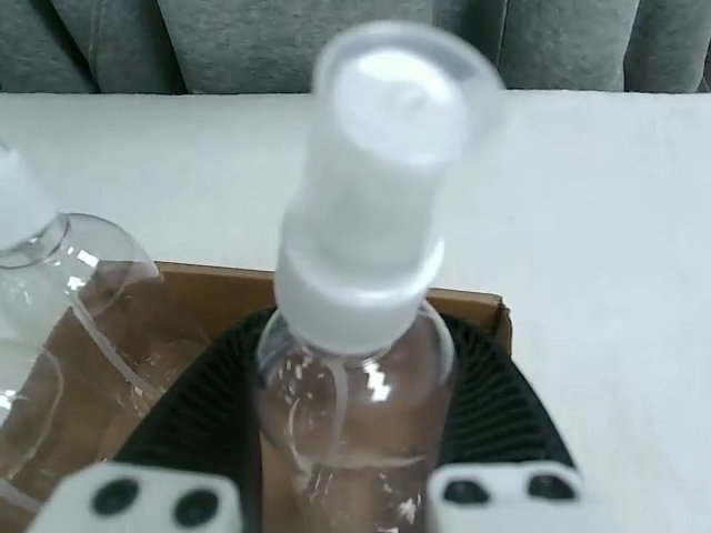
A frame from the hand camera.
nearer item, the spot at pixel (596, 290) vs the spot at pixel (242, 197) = The spot at pixel (596, 290).
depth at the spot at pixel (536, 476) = 8.0 centimeters.
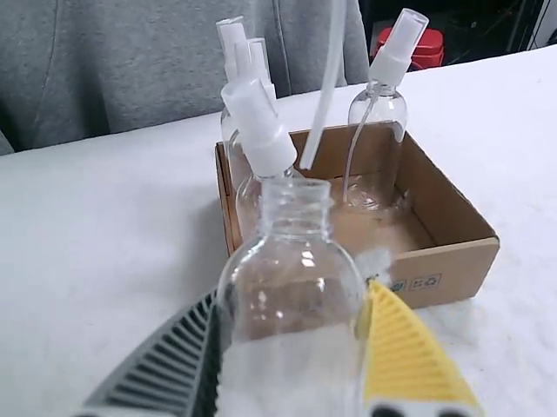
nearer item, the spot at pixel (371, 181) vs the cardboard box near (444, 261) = The cardboard box near (444, 261).
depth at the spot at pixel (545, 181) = 33.9 centimeters.
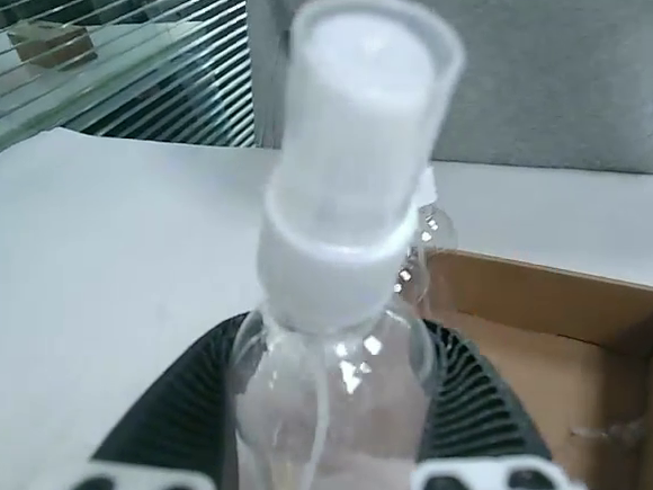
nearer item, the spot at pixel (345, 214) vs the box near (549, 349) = The spot at pixel (345, 214).
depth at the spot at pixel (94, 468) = 7.6 centimeters.
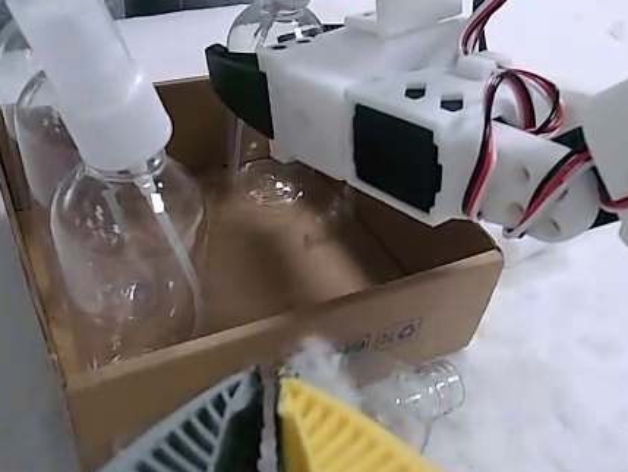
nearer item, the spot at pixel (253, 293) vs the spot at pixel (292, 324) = The spot at pixel (292, 324).
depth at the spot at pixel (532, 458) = 22.9 centimeters.
